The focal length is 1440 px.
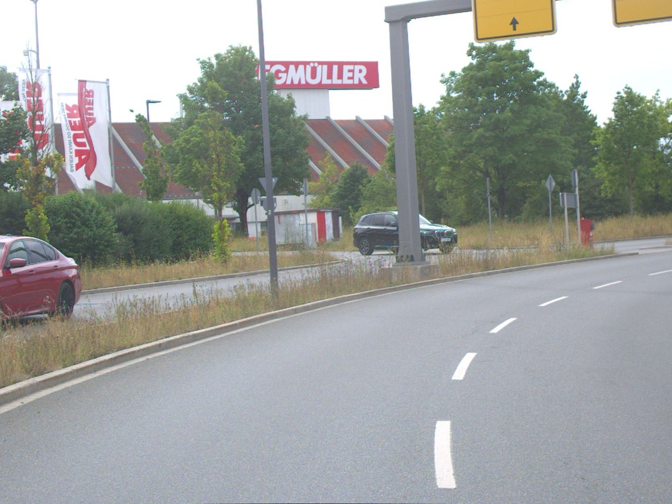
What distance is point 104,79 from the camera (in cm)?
5523

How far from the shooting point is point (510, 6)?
111 feet

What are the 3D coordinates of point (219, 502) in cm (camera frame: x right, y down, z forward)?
(-65, 140, 806)

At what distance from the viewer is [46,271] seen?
76.4 ft

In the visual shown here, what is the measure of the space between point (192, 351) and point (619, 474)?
9052 millimetres

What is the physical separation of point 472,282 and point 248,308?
37.1 feet

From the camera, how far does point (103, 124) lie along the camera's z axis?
5514 centimetres

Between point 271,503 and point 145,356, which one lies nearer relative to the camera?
point 271,503

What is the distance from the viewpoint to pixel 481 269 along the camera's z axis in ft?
124

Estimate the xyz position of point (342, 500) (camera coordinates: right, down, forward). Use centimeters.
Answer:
(4, 138, 807)

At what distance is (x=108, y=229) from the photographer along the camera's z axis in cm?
4730

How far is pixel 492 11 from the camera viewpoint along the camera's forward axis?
3406cm

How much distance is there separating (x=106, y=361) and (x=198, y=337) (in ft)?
10.8

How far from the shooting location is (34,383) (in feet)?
44.0

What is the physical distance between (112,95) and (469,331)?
37.5 meters

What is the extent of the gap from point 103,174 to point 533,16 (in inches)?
1010

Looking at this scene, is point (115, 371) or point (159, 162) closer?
point (115, 371)

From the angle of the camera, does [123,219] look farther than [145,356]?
Yes

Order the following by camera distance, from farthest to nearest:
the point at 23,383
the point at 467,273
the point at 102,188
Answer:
the point at 102,188 → the point at 467,273 → the point at 23,383

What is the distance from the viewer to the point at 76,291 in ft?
79.6

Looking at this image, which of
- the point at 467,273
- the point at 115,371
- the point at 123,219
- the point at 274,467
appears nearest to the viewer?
the point at 274,467

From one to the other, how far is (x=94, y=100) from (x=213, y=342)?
123 ft

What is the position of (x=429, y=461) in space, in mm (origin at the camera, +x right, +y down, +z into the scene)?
(613, 1371, 9482)
